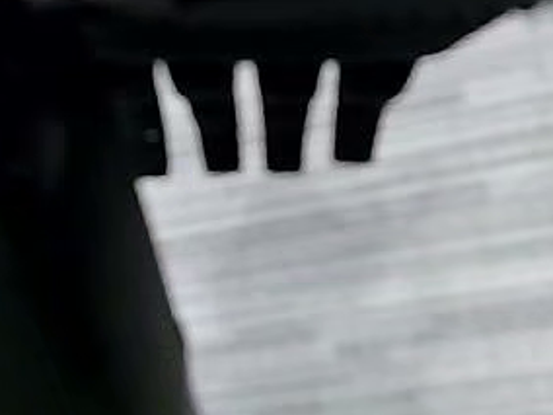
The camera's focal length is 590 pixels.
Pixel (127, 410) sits 6 centimetres from the camera.
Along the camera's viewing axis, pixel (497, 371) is 58 centimetres out.
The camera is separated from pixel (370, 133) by 17 centimetres.
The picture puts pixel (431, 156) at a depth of 63 centimetres.
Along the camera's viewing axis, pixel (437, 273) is 61 centimetres out.
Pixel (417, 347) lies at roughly 59 centimetres from the camera.
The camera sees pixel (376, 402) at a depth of 59 centimetres.
